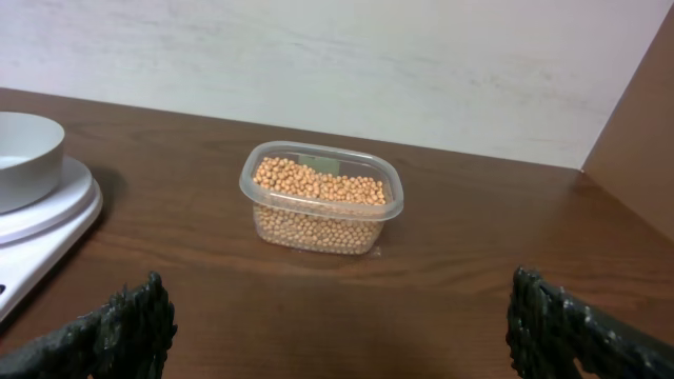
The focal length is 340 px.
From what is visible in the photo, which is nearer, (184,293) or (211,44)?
(184,293)

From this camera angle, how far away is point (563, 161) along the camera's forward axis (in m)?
0.703

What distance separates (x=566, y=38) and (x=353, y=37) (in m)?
0.366

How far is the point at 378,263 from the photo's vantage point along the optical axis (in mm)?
355

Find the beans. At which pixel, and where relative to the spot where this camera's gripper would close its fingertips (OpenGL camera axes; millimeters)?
(316, 187), offset (-17, 35, -256)

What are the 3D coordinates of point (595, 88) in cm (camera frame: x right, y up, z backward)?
(48.6, 18.3, -62.8)

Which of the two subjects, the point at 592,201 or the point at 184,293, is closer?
the point at 184,293

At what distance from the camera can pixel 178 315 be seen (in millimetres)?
266

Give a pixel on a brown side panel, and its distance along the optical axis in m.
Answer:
(637, 136), 0.596 m

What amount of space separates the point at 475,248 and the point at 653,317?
0.188 meters

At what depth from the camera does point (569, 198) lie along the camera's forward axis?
579mm

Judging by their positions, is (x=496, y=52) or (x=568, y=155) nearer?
(x=496, y=52)

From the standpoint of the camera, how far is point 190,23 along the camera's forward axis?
1.693ft

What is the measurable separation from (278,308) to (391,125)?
43.5 cm

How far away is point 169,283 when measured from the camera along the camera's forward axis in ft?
0.947

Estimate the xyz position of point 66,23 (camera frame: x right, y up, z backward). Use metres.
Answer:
(-0.396, 0.243, -0.502)

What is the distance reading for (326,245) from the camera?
344 mm

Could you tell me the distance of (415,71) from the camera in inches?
22.98

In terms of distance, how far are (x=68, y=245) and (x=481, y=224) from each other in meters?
0.455
